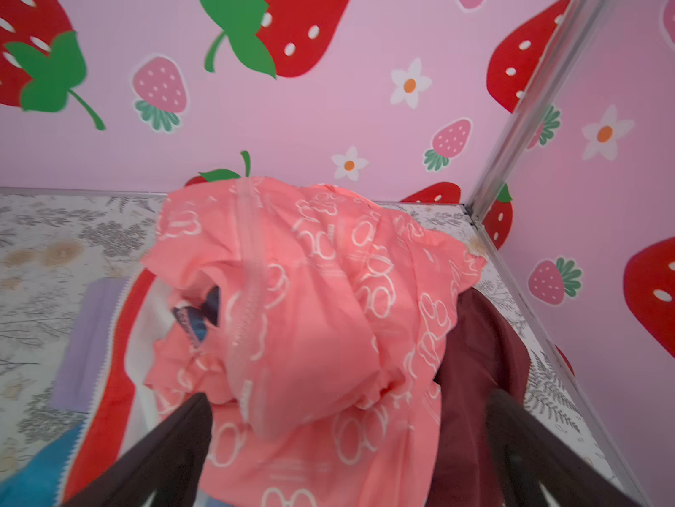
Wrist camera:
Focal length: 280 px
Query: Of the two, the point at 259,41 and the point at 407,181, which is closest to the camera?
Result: The point at 259,41
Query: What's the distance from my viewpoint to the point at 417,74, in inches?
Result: 15.9 inches
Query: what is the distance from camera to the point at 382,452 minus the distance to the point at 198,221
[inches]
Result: -1.1 inches
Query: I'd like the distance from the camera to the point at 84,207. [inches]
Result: 17.2 inches
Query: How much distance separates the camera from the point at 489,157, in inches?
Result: 20.0 inches
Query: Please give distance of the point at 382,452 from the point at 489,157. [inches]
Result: 19.7 inches
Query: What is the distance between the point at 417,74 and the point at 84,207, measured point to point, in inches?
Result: 20.6 inches
